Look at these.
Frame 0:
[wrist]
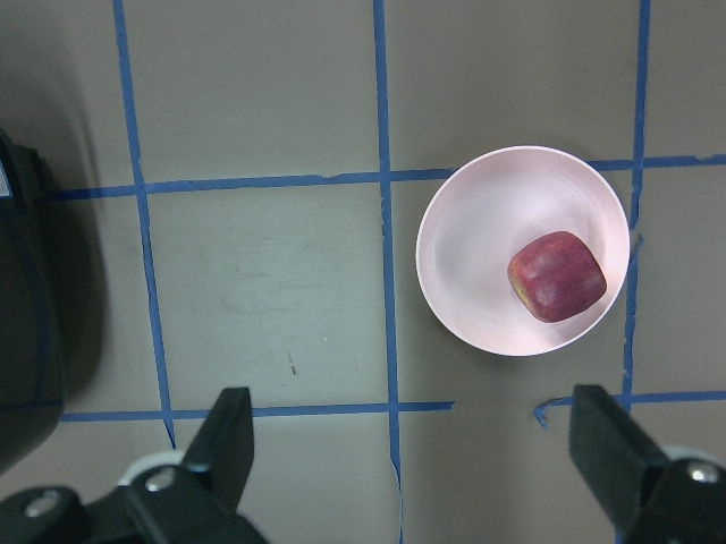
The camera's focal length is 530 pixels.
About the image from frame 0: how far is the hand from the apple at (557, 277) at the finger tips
31.2 centimeters
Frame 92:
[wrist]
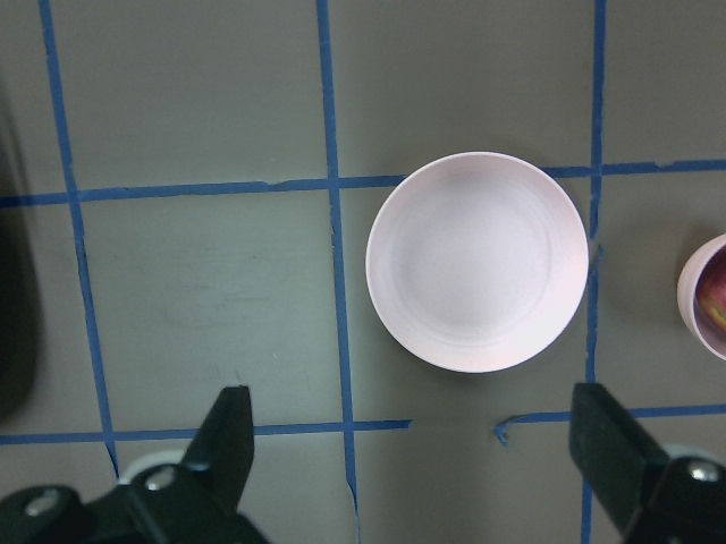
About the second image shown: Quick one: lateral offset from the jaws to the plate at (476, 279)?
7.7 centimeters right
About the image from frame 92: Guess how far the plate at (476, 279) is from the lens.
48.6 centimeters
